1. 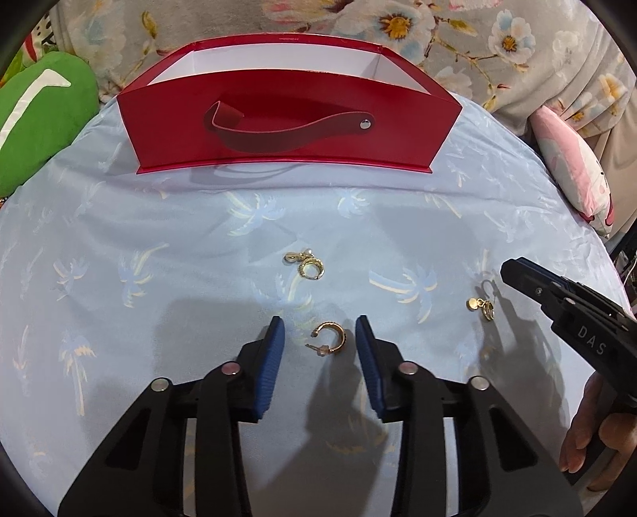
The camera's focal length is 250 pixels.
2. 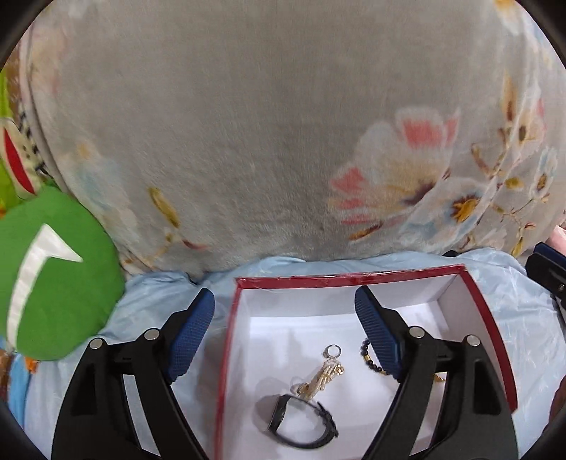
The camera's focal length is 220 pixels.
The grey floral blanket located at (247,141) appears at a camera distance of 21.2 cm.
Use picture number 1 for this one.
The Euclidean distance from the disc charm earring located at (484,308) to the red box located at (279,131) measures 20.1 cm.
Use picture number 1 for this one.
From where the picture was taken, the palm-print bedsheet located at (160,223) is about 15.6 cm away.
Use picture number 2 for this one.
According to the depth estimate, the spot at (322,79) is 16.6 cm from the camera.
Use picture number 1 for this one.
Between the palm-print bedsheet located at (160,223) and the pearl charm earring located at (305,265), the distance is 11.5 cm.
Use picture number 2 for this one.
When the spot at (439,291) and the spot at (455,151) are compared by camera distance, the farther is the spot at (439,291).
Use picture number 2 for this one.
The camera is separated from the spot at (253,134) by 20.7 cm.
